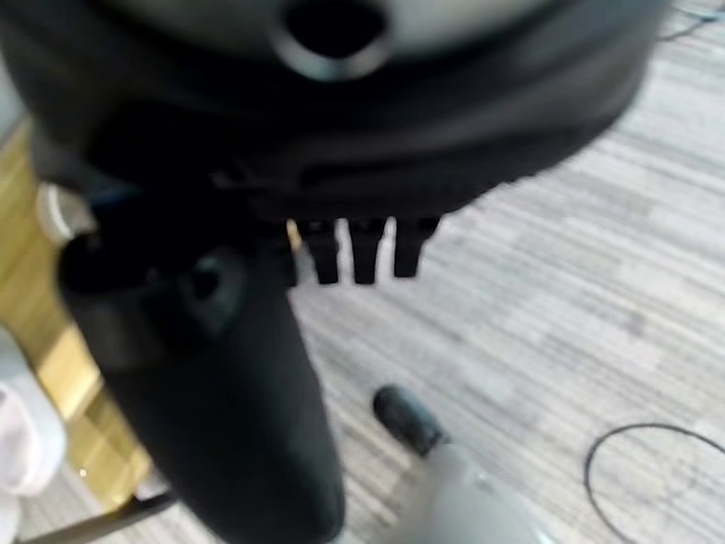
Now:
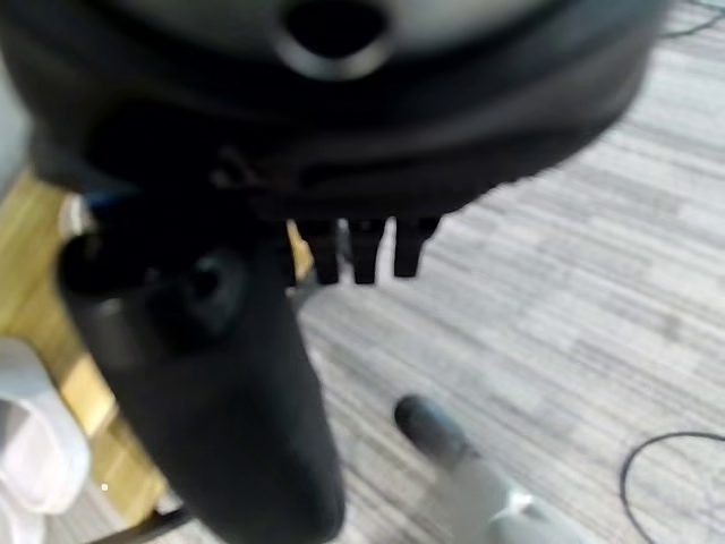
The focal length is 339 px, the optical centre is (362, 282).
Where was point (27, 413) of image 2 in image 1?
[3, 395]
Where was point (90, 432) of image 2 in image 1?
[66, 415]
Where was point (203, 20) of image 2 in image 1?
on the gripper
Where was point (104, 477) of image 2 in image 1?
[83, 463]
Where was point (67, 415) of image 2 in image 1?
[43, 398]
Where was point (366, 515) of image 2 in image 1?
hidden
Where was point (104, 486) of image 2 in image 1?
[83, 472]
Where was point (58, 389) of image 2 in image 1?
[34, 372]
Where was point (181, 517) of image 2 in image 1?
[161, 504]
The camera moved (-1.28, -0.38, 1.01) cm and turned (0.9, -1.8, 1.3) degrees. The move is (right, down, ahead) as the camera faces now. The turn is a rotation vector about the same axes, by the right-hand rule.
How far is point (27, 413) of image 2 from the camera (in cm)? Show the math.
Match in image 1: (3, 395)
Lens distortion: small
Without the rotation = (3, 395) rotated by (-0.9, 1.8, -1.3) degrees = (26, 405)
Parallax in y = 405 - 413 = -8 px, too small to triangulate
Depth by eye ~ 33.6 cm
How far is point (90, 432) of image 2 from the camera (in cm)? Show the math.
Match in image 1: (66, 415)
Lens distortion: small
Without the rotation = (66, 415) rotated by (-0.9, 1.8, -1.3) degrees = (86, 424)
Parallax in y = 424 - 432 = -8 px, too small to triangulate
Depth by eye ~ 33.5 cm
